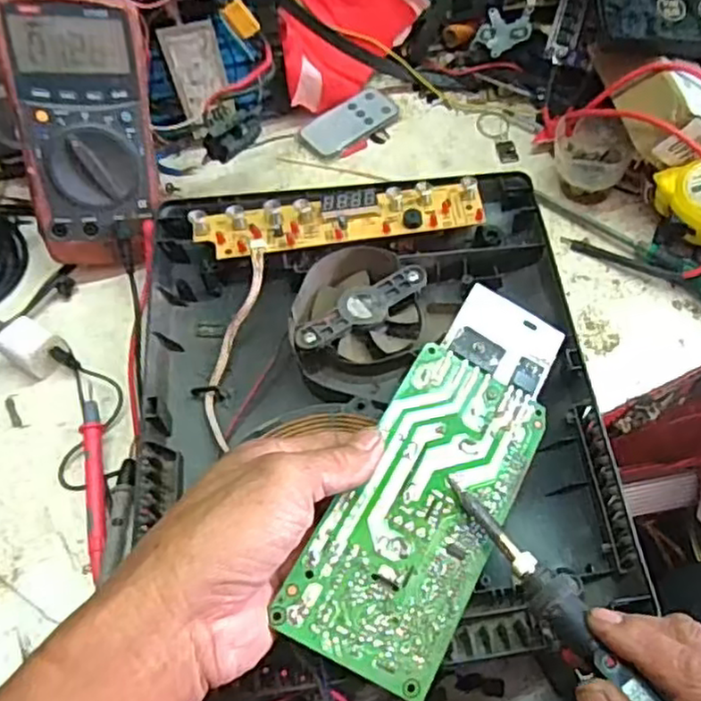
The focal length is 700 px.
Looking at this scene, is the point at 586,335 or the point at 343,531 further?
the point at 586,335

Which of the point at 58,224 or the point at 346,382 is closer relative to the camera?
the point at 346,382

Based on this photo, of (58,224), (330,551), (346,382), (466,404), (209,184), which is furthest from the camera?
(209,184)

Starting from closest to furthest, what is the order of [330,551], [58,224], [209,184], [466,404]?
[330,551] < [466,404] < [58,224] < [209,184]

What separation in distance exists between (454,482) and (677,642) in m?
0.13

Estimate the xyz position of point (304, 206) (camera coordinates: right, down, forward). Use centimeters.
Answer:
(-2.5, -9.9, 51.1)

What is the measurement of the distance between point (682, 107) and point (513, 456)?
0.29 metres

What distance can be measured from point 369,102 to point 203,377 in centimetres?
30.4

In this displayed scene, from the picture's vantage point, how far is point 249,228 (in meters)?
0.51

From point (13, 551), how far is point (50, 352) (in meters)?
0.13

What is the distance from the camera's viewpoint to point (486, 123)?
0.62 metres

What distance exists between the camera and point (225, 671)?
0.29 metres

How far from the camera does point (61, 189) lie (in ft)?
1.69

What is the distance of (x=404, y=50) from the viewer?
2.146 ft

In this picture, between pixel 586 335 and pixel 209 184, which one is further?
pixel 209 184

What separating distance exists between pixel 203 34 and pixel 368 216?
7.19 inches

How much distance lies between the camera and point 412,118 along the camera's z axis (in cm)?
63.6

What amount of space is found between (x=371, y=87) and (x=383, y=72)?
1.9cm

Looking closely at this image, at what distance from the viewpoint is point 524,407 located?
380mm

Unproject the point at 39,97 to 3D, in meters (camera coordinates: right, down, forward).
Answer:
(-0.186, -0.156, 0.492)

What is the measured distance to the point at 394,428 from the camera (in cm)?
36.6

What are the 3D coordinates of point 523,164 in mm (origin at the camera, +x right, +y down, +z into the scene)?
(153, -157, 589)

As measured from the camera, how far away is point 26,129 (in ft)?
1.62
